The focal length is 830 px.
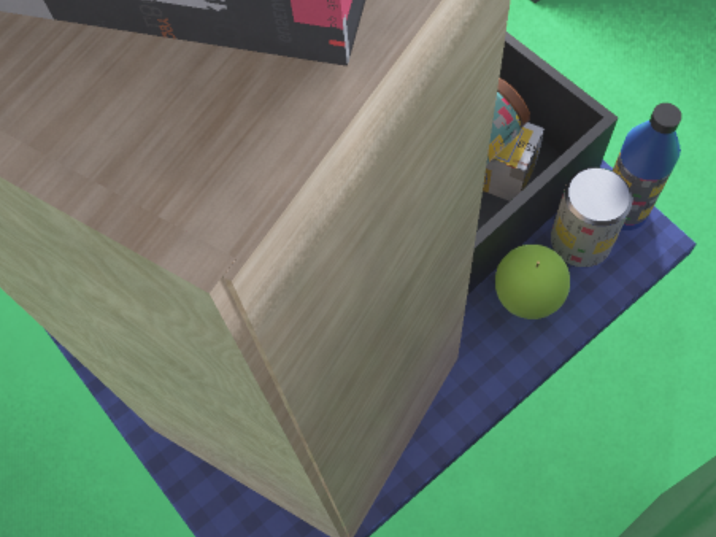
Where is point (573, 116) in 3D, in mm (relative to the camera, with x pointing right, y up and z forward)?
(254, 178, 954)

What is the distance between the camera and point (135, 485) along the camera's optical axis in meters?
1.68

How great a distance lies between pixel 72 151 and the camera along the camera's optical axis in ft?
1.03

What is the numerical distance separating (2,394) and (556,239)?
1.29m

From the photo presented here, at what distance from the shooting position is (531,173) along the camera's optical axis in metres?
1.01

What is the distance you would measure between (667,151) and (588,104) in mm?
116

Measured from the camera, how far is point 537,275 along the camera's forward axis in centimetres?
87.8

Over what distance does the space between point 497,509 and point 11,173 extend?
1448mm

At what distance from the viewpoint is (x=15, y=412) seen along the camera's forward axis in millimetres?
1759

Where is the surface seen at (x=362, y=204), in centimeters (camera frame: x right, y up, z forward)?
(0.3, 2.9, 37.1)

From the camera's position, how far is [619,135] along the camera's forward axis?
196.6 centimetres

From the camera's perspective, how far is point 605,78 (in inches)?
80.40

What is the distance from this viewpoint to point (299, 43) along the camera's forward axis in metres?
0.32

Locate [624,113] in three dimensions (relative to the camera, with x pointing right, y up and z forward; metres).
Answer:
(0.658, 0.382, 1.993)

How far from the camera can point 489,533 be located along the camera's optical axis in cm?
159.0
